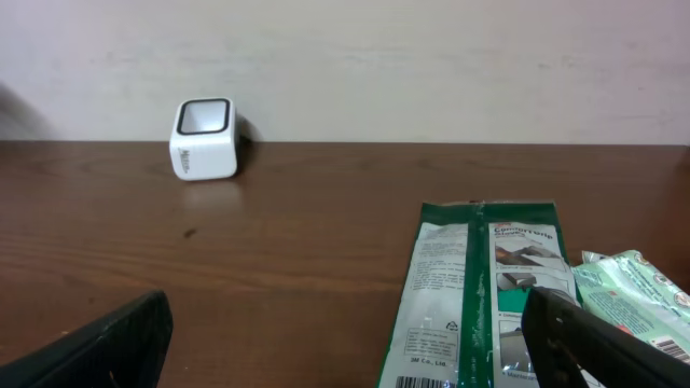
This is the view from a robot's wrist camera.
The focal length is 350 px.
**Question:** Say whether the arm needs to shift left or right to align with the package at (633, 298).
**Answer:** right

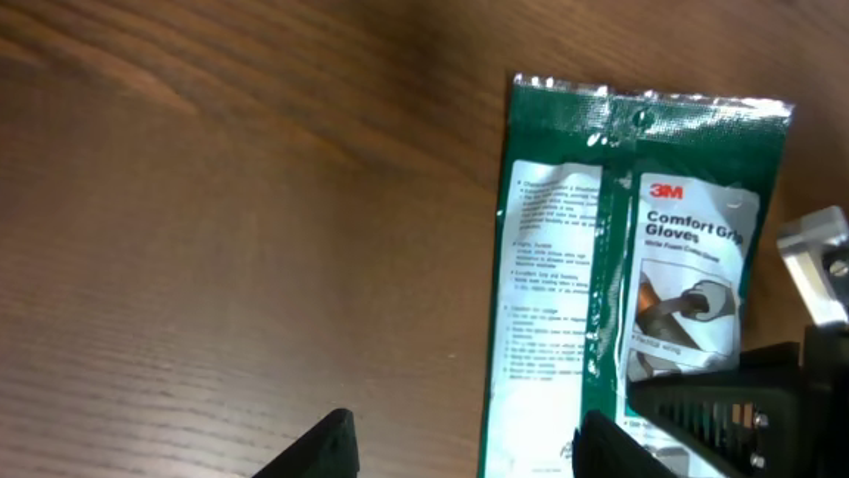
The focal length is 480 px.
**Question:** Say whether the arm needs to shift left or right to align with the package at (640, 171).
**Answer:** right

